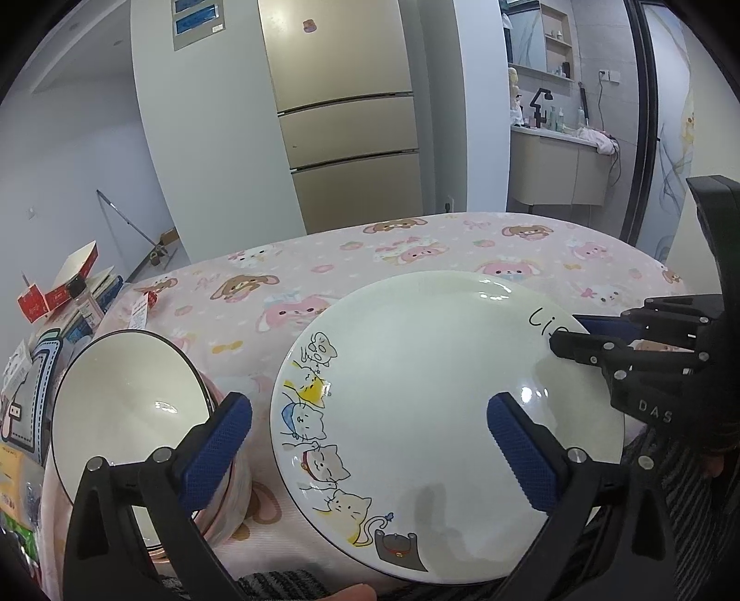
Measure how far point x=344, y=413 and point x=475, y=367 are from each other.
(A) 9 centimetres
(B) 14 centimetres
A
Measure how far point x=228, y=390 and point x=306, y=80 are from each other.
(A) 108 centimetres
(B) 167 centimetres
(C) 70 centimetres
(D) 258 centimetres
A
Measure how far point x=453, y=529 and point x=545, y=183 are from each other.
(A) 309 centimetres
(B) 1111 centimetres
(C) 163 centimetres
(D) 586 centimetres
C
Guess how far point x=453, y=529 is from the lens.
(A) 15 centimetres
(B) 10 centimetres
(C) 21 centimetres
B
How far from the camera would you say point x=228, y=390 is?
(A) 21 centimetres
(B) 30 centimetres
A
